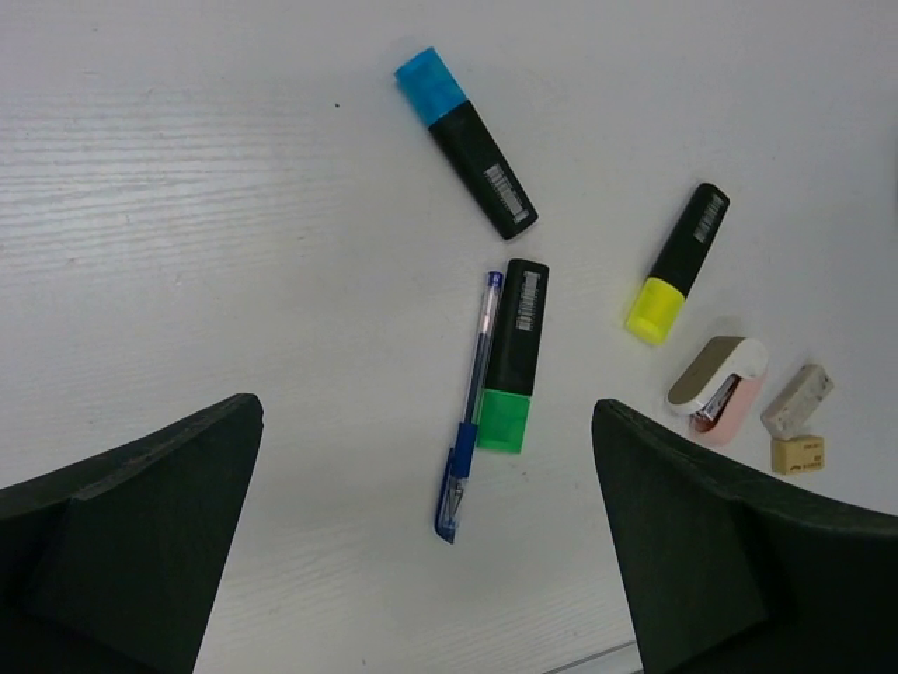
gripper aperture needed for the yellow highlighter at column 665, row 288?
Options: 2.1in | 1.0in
1.0in
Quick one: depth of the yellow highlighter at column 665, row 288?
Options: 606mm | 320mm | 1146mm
320mm
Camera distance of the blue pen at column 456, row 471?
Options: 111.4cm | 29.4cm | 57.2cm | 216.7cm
29.4cm
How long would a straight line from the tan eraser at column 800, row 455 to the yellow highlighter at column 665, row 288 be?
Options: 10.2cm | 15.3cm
15.3cm
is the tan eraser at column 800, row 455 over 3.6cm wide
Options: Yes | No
No
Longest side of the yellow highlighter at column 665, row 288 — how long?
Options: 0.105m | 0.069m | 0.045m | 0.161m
0.105m
